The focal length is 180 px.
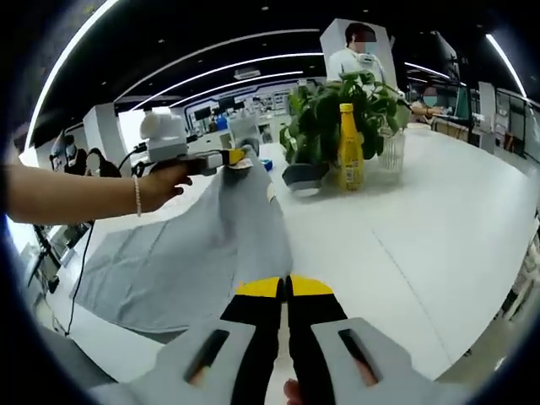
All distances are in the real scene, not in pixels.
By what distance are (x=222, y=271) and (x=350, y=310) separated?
0.208 m

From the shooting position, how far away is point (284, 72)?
521.1 centimetres

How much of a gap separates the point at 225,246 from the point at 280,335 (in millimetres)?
196

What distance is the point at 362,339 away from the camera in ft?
0.146

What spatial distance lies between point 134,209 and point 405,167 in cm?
71.2

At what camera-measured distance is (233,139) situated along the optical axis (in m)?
2.654

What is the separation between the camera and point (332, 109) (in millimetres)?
368

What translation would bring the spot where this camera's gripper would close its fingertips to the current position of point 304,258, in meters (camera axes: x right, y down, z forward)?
(0.030, 0.044, 0.146)

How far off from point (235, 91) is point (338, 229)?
6.784 m

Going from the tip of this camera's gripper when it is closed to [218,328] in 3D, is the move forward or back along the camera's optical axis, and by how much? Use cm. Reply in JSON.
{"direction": "back", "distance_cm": 7.4}

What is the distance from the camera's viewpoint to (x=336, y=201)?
40.2 cm

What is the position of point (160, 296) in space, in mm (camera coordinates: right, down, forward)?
(-206, 174, 224)

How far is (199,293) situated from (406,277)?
12.48 inches

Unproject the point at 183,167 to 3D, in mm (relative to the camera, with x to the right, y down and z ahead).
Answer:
(-150, -47, 250)

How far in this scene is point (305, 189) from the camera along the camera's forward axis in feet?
1.438

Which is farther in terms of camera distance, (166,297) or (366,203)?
(366,203)

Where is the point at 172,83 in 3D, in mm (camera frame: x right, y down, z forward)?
(-3323, -3537, 4009)

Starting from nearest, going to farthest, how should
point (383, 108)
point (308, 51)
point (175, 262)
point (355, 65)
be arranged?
point (175, 262) < point (383, 108) < point (355, 65) < point (308, 51)

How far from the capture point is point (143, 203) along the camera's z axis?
0.637 ft

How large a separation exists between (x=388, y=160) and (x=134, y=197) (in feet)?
1.849

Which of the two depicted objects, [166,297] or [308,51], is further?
[308,51]

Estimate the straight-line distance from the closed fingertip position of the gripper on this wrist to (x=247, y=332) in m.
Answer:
0.078

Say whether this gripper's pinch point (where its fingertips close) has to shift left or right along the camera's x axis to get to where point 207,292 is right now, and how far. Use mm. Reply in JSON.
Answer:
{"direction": "left", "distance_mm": 122}

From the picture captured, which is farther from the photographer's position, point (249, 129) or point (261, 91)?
point (261, 91)

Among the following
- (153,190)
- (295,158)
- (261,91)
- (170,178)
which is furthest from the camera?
(261,91)

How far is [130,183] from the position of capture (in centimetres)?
17.8

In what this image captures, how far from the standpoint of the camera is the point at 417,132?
0.952 m
